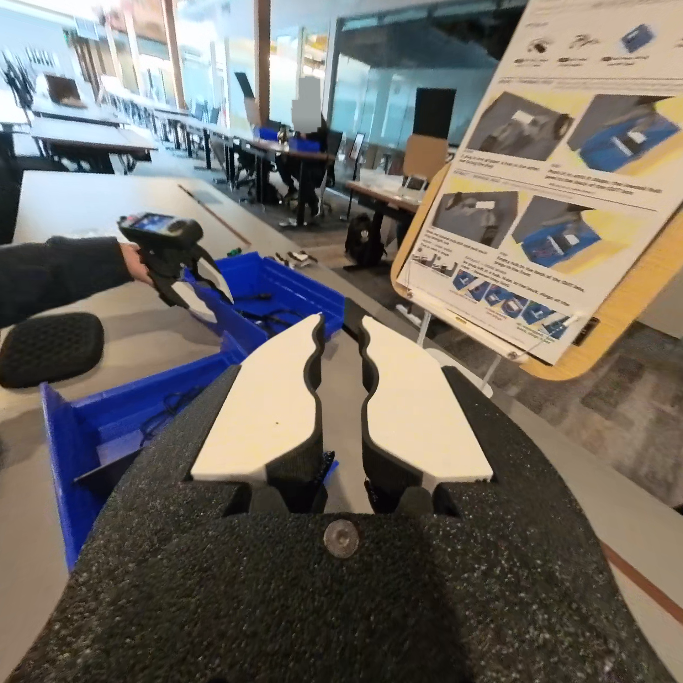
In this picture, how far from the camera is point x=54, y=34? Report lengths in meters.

4.393 meters, roughly.

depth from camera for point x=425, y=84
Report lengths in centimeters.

387.8 centimeters from the camera.

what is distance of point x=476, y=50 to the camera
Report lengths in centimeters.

Somewhere near 333.2 centimeters.

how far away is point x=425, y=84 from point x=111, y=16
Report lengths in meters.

Estimated: 5.327 meters.

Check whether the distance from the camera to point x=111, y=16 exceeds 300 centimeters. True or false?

True.

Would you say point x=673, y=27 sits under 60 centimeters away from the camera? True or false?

True.

